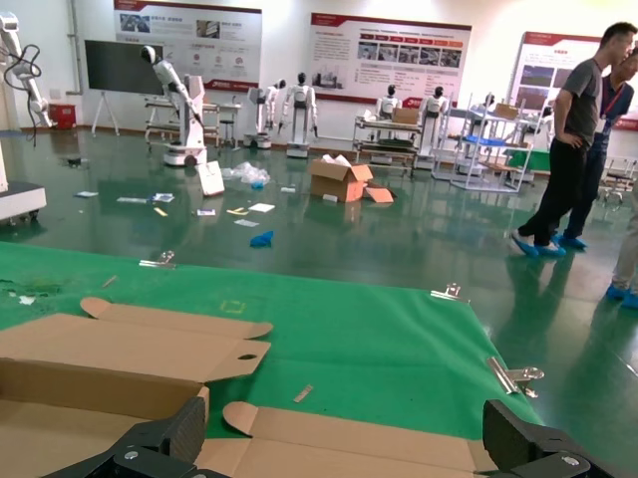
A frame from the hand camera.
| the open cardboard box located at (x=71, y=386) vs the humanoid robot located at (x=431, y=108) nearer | The open cardboard box |
